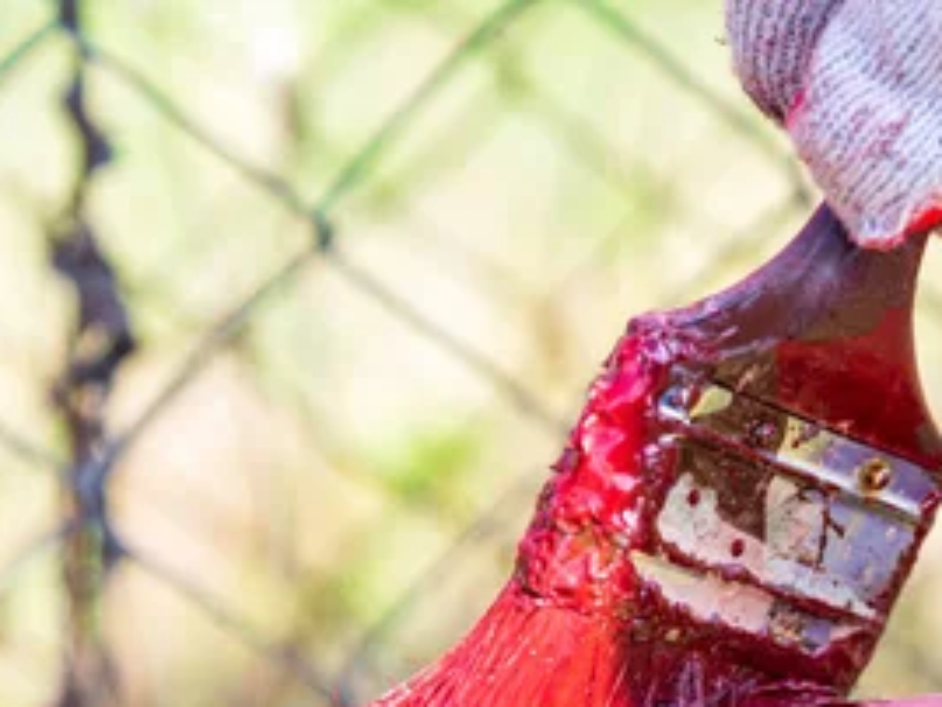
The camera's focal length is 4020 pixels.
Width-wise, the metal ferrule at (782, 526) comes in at 4.7 centimeters.
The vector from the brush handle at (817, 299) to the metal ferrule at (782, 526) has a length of 3.6 centimeters.
